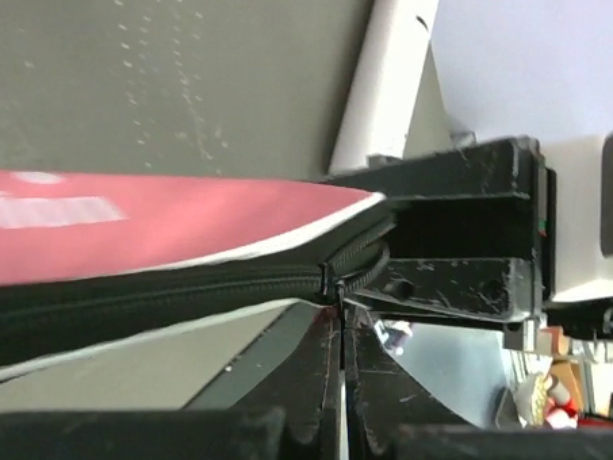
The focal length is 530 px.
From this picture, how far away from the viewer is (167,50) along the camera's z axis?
38.8cm

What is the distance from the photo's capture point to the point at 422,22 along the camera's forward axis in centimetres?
54.5

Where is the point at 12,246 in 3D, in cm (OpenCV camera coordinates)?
(-5.6, 0.3, 10.4)

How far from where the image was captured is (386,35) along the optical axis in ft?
1.750

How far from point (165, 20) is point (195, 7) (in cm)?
3.2

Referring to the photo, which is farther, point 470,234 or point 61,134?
point 61,134

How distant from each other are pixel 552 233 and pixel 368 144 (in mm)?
317

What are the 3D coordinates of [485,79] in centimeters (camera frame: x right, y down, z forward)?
(24.9, -21.0, 72.8)

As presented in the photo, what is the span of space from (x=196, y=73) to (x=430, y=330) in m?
0.461

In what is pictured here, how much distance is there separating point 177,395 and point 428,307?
0.868 feet

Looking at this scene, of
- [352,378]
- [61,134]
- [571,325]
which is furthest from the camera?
[61,134]

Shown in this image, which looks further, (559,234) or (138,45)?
(138,45)

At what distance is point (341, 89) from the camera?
546 mm

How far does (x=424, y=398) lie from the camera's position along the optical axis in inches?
3.28

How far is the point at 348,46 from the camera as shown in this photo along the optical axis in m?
0.553

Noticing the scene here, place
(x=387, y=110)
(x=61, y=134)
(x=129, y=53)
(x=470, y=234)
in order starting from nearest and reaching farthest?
(x=470, y=234) → (x=61, y=134) → (x=129, y=53) → (x=387, y=110)

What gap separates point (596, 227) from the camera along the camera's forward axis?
0.181 meters

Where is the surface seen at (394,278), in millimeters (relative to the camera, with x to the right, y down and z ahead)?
(34, 18, 199)

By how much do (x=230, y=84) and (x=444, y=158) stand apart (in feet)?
0.911

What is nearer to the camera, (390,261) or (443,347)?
(390,261)

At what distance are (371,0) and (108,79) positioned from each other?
1.117 ft

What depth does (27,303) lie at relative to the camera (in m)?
0.099

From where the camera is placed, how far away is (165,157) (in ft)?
1.275
